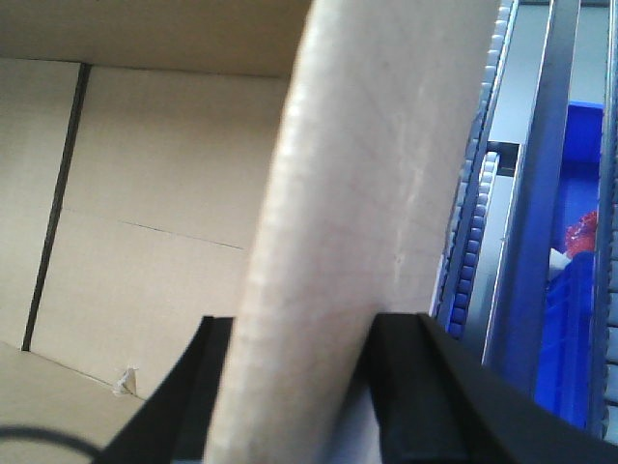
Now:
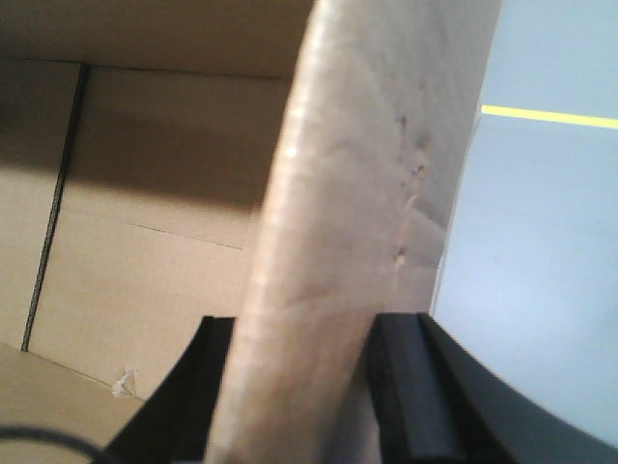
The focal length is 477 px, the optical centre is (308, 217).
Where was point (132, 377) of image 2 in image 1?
[133, 376]
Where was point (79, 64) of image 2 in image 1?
[79, 63]
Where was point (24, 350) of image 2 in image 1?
[25, 350]
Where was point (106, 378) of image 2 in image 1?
[107, 377]
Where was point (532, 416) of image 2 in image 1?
on the gripper
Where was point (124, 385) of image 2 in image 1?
[124, 384]
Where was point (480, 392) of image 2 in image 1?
on the gripper
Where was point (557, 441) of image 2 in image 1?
on the gripper
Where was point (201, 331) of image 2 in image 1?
on the gripper
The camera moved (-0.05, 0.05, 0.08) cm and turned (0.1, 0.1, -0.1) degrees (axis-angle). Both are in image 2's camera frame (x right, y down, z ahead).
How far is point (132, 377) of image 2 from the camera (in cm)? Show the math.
In image 1: (133, 376)
Lens distortion: small
With the camera's turn undone = (133, 376) rotated by (-0.1, -0.1, 0.1) degrees = (132, 377)
Shift in x = 132 − 132 = 0 px, too small to triangulate
Estimated depth ≈ 36.0 cm
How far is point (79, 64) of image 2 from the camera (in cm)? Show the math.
In image 1: (79, 63)
Lens distortion: small
With the camera's turn undone = (79, 63) rotated by (-0.1, -0.1, 0.1) degrees = (78, 63)
Shift in x = 78 − 79 = -1 px, too small to triangulate
Estimated depth ≈ 41.0 cm
